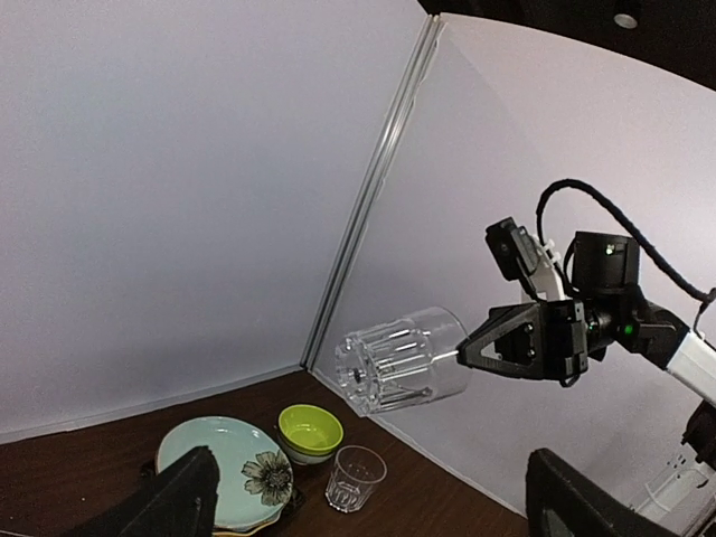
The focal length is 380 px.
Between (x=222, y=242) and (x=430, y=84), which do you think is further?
(x=430, y=84)

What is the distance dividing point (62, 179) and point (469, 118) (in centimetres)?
75.3

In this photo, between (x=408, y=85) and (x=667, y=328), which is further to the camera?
(x=408, y=85)

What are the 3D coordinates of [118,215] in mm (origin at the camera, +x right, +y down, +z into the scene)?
(-347, -90, 439)

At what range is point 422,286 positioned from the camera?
81.7 cm

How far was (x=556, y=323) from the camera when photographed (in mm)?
289

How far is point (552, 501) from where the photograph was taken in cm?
7.6

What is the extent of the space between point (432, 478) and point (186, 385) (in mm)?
524

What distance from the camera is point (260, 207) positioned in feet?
2.130

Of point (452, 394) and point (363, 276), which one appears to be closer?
point (452, 394)

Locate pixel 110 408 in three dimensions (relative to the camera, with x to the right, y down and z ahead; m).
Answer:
(-0.451, 0.224, 0.528)

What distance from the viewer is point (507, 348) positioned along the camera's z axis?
0.314 metres

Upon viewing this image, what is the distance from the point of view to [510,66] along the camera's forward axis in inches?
26.97

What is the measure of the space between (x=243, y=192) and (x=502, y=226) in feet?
1.489

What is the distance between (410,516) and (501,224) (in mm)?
524

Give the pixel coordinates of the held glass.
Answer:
(404, 359)

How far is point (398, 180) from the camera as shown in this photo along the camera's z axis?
2.763ft

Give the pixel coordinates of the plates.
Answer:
(224, 477)

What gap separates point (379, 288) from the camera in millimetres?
873
